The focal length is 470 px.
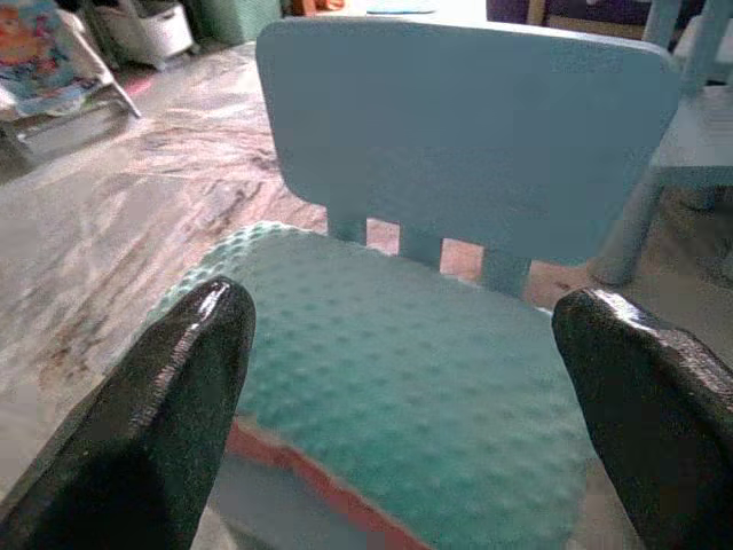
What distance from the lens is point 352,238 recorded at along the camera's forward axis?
1.821ft

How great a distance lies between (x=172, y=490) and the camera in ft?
0.21

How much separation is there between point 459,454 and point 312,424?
11.5 cm

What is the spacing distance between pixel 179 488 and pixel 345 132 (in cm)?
44.6

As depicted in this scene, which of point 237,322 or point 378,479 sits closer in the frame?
point 237,322

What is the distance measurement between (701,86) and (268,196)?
109.7 centimetres

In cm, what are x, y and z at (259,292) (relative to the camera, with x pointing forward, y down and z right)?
(43.7, 2.5, -10.0)

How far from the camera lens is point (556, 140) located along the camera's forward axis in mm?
390

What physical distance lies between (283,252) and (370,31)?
22.4 cm

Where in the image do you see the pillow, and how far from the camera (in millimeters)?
[391, 344], 380 millimeters

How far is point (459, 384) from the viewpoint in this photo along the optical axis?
354mm

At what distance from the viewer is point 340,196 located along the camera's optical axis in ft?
1.73

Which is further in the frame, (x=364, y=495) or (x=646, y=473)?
(x=364, y=495)

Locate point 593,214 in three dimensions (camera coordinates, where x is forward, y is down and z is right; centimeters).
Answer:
(40.8, -4.5, 19.8)

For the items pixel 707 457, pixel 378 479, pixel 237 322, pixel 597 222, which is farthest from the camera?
pixel 597 222

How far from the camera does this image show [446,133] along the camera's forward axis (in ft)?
1.42

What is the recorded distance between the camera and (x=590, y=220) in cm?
41.2

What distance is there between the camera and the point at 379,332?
1.271ft
